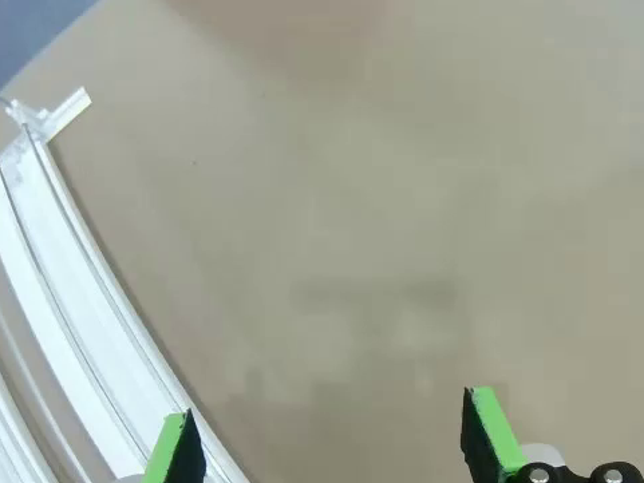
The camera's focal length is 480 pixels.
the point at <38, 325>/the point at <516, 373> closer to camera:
point at <516, 373>
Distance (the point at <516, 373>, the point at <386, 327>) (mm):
73
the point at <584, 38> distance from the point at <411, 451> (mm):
270
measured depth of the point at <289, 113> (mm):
272
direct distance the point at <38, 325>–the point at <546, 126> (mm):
329
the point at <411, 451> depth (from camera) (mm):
228
